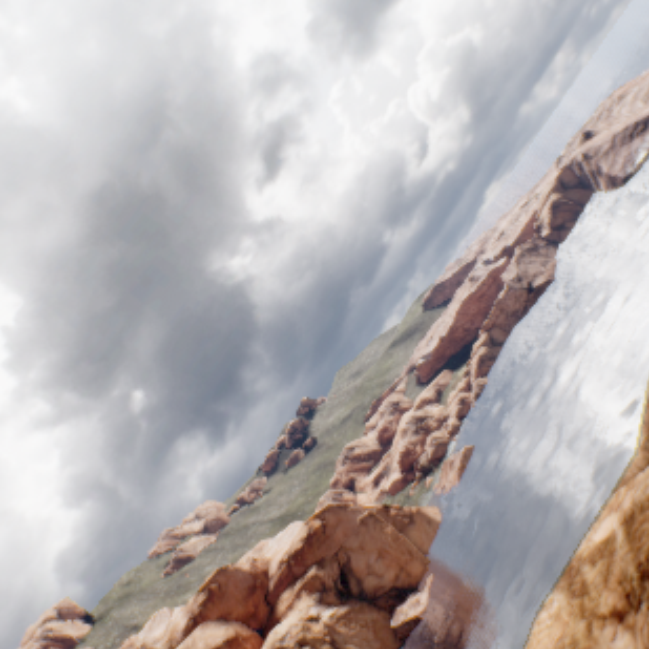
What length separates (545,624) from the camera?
4.40 metres

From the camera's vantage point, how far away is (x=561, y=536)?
7412cm

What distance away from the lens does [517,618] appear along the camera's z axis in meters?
72.4

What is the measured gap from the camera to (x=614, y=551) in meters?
4.03

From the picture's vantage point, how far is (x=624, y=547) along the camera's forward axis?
3.85m

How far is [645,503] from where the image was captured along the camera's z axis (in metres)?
3.84

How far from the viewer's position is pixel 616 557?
394 centimetres

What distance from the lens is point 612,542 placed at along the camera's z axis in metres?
4.14

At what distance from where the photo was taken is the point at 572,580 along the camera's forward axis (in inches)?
173
